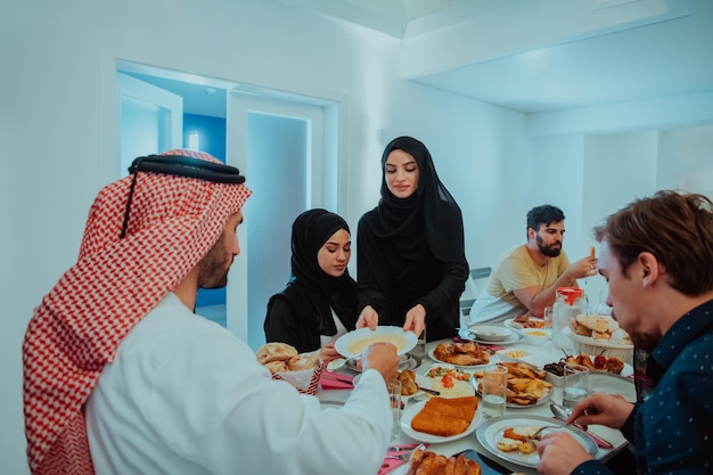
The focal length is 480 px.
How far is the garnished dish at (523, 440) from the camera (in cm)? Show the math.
Opposite edges: (496, 442), (536, 446)
Physical span ≈ 10.7 cm
Span in pixels = √((536 - 496)² + (446 - 442)²) = 40 px
Depth = focal length · physical span / span in pixels = 480 · 10.7 / 40 = 128.4 cm
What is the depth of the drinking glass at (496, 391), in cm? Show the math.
Opposite edges: (495, 364), (492, 417)
Physical span ≈ 16.3 cm
Span in pixels = √((495 - 492)² + (417 - 364)²) = 53 px
Depth = focal length · physical span / span in pixels = 480 · 16.3 / 53 = 147.6 cm
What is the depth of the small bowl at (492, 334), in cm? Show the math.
Opposite edges: (470, 331), (512, 333)
Physical span ≈ 20.8 cm
Span in pixels = √((512 - 470)² + (333 - 331)²) = 42 px
Depth = focal length · physical span / span in pixels = 480 · 20.8 / 42 = 237.7 cm
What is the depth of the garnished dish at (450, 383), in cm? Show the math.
Opposite edges: (425, 377), (469, 377)
Physical span ≈ 15.7 cm
Span in pixels = 469 - 425 = 44 px
Depth = focal length · physical span / span in pixels = 480 · 15.7 / 44 = 171.3 cm
